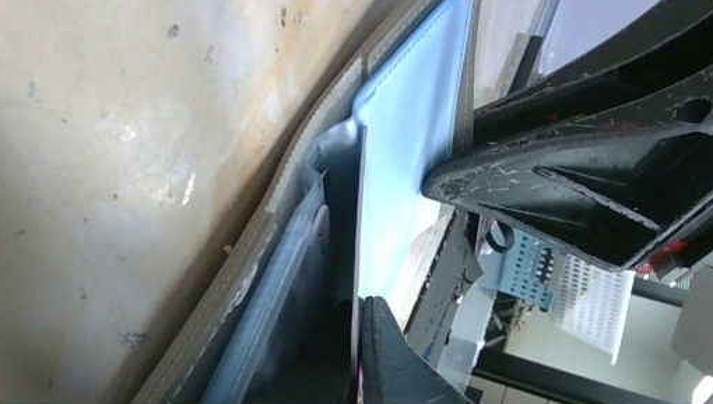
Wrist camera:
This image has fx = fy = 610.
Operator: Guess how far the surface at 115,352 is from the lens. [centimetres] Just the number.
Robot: 8
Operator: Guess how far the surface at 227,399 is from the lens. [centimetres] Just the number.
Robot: 8
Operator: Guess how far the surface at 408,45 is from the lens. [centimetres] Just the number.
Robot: 14
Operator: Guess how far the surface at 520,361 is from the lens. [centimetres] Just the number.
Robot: 486
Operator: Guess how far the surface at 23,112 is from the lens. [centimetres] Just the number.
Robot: 6
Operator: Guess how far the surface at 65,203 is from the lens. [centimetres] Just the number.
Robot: 6
